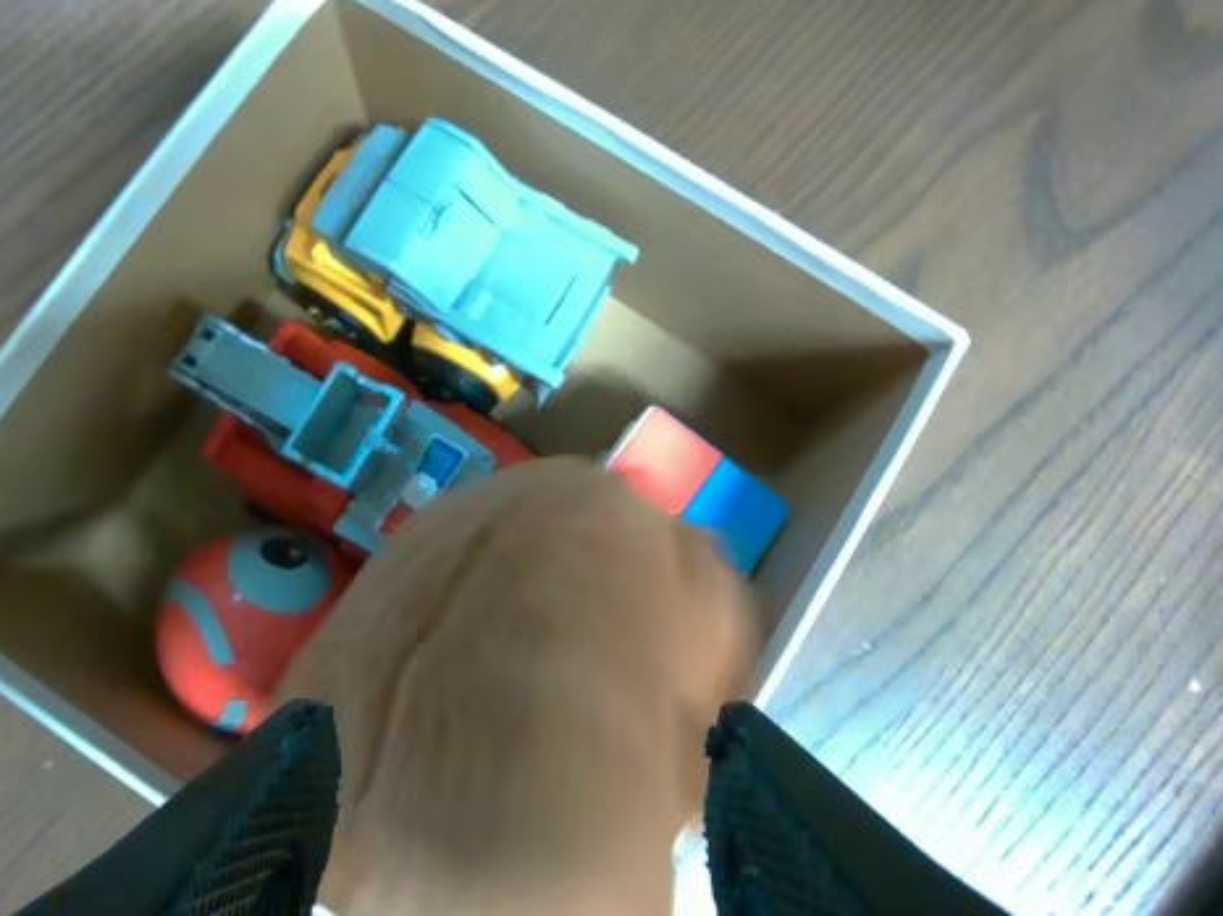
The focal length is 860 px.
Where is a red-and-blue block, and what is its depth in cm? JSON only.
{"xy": [678, 471], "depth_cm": 23.7}
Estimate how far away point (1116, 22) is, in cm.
32.2
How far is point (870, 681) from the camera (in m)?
0.28
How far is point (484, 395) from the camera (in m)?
0.26
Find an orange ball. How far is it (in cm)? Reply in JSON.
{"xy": [258, 583], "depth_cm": 22.1}
